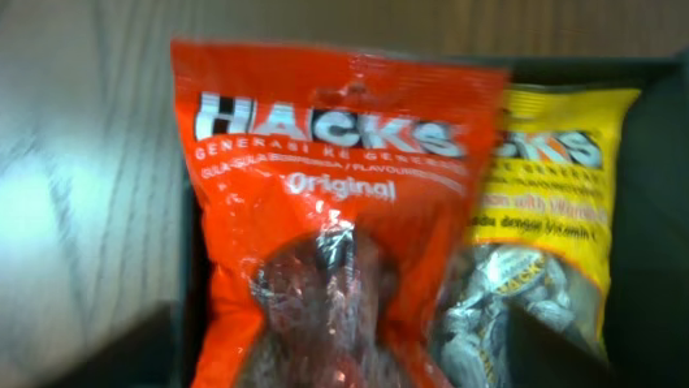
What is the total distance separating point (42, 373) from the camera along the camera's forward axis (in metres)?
0.198

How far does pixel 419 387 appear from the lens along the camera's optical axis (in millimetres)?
119

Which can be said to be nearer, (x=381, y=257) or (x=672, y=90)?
(x=381, y=257)

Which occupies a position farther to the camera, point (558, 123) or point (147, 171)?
point (147, 171)

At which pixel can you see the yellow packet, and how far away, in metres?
[545, 218], 0.165 metres

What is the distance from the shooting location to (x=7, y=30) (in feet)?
0.709

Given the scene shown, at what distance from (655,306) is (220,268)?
16.6 centimetres

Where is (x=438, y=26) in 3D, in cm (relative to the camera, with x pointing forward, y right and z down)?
(23.5, 5.3, -9.4)

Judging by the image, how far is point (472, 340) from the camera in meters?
0.161

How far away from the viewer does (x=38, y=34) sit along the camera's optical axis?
0.217 m

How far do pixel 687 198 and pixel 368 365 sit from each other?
131mm

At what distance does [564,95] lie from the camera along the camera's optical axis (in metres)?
0.171

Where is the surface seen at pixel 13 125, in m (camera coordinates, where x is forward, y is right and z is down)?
(0.210, -0.171, -0.035)

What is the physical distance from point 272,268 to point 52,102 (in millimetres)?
175

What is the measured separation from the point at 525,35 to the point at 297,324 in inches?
8.22

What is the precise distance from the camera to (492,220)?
16.5 cm

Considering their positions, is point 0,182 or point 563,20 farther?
point 563,20

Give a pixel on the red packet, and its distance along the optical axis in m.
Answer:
[330, 206], 0.127 m

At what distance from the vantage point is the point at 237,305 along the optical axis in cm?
12.3
